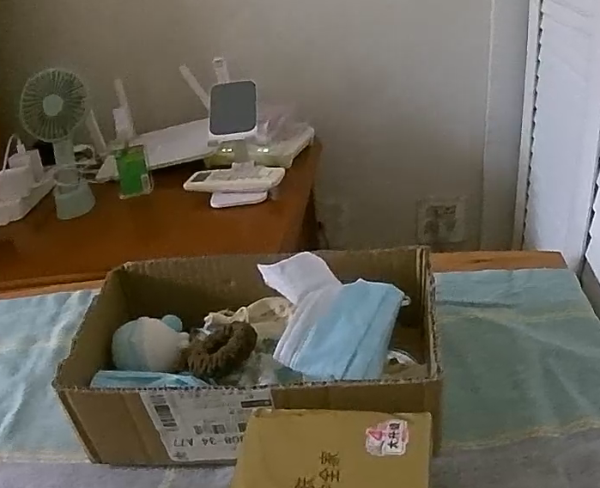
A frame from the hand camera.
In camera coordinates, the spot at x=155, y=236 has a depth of 0.787 m.
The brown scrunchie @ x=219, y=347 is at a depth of 0.402 m.
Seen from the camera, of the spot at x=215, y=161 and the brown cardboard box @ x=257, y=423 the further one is the spot at x=215, y=161.
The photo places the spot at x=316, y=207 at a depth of 1.125 m.
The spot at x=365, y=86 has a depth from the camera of 1.018 m.
